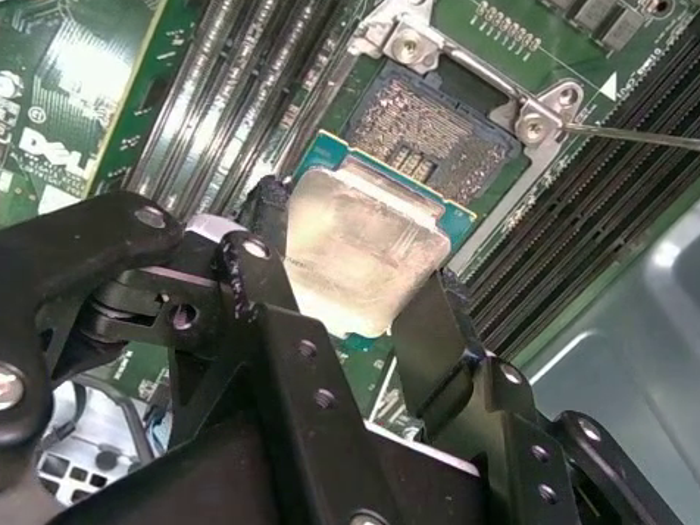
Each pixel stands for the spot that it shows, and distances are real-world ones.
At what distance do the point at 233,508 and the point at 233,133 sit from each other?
0.139 m

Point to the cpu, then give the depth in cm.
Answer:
(362, 241), 14.6 cm

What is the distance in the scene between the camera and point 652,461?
0.176 meters

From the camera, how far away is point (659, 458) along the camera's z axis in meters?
0.174

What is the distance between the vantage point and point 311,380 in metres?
0.080

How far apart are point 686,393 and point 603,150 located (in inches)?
3.08

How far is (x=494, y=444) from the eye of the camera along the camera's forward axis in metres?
0.097

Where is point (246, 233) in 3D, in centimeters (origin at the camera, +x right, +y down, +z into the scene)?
(-2.1, -0.6, 11.8)

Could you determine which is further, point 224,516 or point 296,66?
point 296,66

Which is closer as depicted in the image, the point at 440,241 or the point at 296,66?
the point at 440,241

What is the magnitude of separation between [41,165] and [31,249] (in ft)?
0.408

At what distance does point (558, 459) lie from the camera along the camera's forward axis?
0.097 m

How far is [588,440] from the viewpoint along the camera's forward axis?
0.111 meters

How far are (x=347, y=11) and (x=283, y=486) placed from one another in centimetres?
13.9

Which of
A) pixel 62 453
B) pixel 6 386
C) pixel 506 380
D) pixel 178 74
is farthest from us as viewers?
pixel 62 453

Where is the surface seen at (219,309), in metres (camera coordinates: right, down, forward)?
(-0.024, 0.009, 0.106)

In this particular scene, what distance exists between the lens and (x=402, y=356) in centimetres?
14.9

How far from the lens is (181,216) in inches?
7.72

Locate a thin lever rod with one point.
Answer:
(669, 138)
